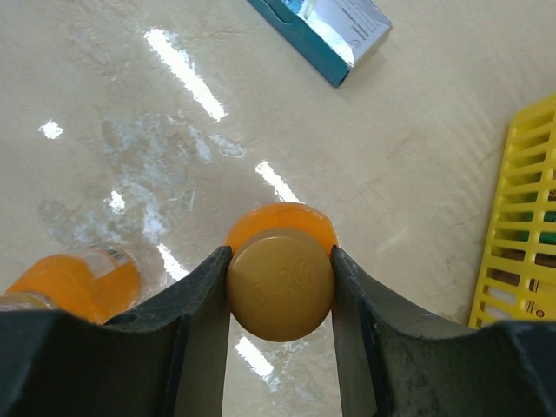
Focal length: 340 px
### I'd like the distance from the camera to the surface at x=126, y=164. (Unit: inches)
Approximately 10.8 in

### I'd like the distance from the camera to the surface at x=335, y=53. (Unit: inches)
Approximately 9.6 in

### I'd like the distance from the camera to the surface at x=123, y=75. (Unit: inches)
Approximately 10.6 in

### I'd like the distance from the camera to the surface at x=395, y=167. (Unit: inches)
Approximately 11.5 in

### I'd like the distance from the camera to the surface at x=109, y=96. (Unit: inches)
Approximately 10.6 in

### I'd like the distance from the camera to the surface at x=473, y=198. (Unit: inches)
Approximately 11.8 in

